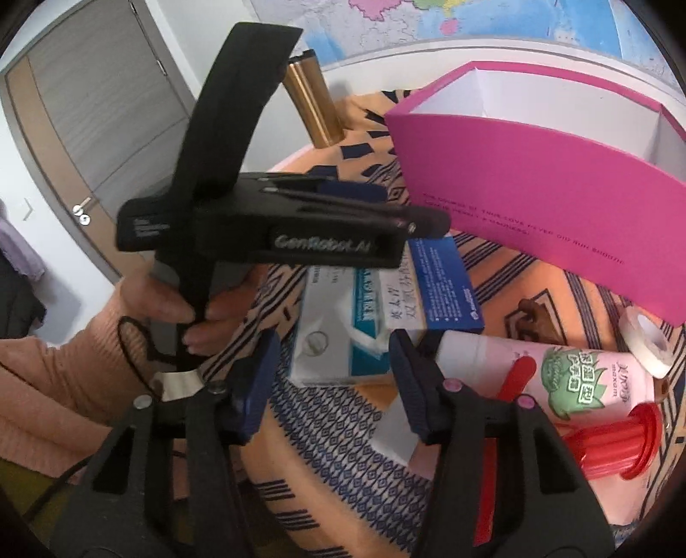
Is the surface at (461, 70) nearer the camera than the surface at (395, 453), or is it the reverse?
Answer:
The surface at (395, 453).
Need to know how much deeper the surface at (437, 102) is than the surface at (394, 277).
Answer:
6.0 centimetres.
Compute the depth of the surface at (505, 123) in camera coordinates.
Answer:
10.8 centimetres.
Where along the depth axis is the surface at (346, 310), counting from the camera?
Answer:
16.1 centimetres.
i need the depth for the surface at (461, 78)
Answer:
22.3 centimetres.
